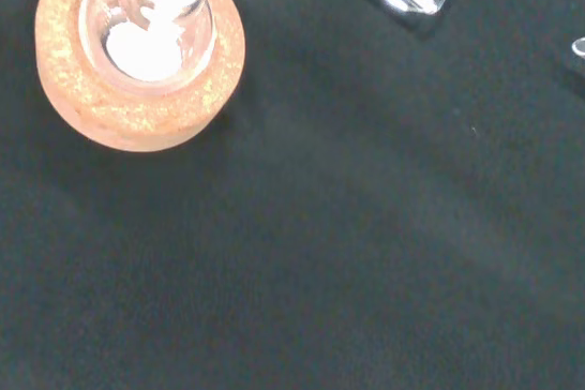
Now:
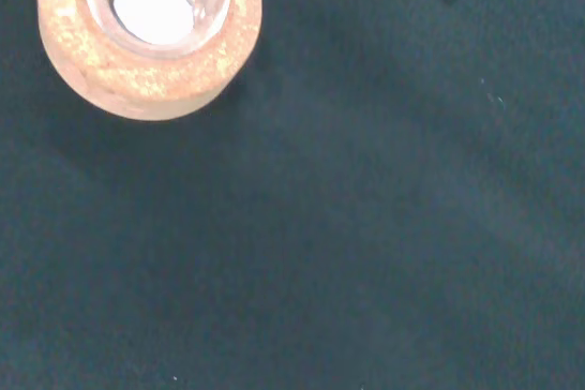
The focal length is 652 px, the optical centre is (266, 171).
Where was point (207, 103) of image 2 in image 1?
[193, 135]
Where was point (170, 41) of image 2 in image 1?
[159, 79]
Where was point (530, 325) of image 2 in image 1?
[505, 345]
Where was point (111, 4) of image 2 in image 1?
[104, 46]
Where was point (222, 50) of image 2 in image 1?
[207, 87]
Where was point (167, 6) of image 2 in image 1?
[156, 48]
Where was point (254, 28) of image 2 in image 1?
[238, 66]
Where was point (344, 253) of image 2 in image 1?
[325, 276]
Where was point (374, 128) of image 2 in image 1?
[354, 157]
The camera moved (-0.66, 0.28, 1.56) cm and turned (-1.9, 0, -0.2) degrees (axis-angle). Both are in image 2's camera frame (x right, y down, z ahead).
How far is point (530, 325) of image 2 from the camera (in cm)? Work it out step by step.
Same point in image 1: (505, 345)
Lens distortion: small
Corrected for the turn = (505, 345) rotated by (1.9, 0, 0.2) degrees = (502, 323)
Shift in x = 502 - 530 = -28 px
Pixels from centre = 502 - 266 = 236 px
Depth = (focal length × move right - pixels from centre × move ahead) / shift = (652 × (-0.66) - 236 × 1.56) / (-28) = (-430.32 - 368.16) / (-28) = -798.48 / (-28) = 28.5 cm
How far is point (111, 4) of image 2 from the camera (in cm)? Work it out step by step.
Same point in image 1: (104, 46)
Lens distortion: small
Corrected for the turn = (104, 46) rotated by (1.9, 0, 0.2) degrees = (103, 23)
Shift in y = 23 - 4 = 19 px
Pixels from centre = 23 - 171 = -148 px
Depth = (focal length × move down - pixels from centre × move ahead) / shift = (652 × 0.28 - (-148) × 1.56) / 19 = (182.56 - (-230.88)) / 19 = 413.44 / 19 = 21.8 cm
